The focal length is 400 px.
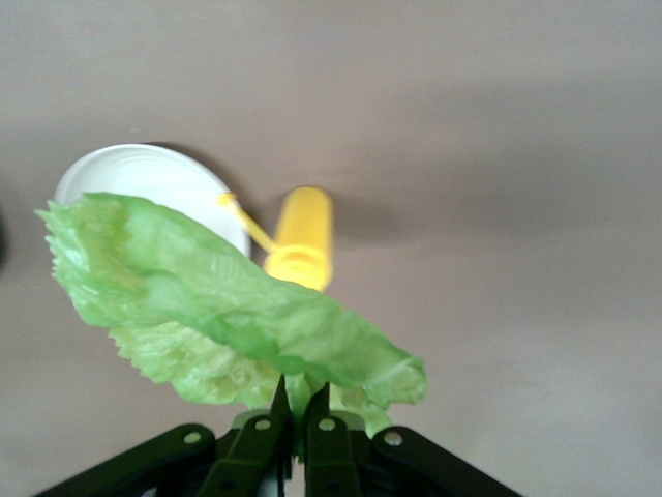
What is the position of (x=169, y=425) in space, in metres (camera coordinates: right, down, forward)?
(-0.238, 0.253, 0.575)

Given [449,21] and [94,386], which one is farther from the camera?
[94,386]

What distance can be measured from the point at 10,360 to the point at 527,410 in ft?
2.287

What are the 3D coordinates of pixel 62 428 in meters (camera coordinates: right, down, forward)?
(-0.397, 0.260, 0.580)

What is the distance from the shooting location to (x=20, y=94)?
0.368 meters

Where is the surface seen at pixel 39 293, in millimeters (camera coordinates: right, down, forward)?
(-349, 52, 471)

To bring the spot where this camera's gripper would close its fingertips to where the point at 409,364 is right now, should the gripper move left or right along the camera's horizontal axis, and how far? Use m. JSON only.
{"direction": "right", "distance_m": 0.038}

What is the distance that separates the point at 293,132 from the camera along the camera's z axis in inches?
15.02

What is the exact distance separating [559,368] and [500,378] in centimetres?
7.5

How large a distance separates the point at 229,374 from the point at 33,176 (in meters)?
0.386

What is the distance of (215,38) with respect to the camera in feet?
1.133

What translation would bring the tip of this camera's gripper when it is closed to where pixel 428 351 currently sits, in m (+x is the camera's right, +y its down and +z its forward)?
(0.131, 0.068, 0.341)

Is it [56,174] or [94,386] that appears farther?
[94,386]

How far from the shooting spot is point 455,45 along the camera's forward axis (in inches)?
13.60

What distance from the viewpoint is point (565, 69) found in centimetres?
35.4

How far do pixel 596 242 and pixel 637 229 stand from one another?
43 mm

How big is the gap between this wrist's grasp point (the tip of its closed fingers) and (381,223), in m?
0.281

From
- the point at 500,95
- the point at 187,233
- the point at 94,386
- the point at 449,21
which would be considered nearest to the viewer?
the point at 187,233

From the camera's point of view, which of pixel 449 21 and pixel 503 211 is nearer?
pixel 449 21

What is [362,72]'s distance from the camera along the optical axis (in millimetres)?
357

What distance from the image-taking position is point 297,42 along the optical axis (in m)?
0.346

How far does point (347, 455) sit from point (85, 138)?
408mm

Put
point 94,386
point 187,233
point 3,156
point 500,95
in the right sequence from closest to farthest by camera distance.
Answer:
1. point 187,233
2. point 500,95
3. point 3,156
4. point 94,386

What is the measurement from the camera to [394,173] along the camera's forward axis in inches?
15.67

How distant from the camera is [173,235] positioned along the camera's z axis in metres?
0.136

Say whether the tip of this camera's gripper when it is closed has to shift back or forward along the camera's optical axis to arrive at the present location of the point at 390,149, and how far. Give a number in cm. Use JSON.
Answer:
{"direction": "forward", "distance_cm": 22.3}

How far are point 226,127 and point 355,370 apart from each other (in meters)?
0.308
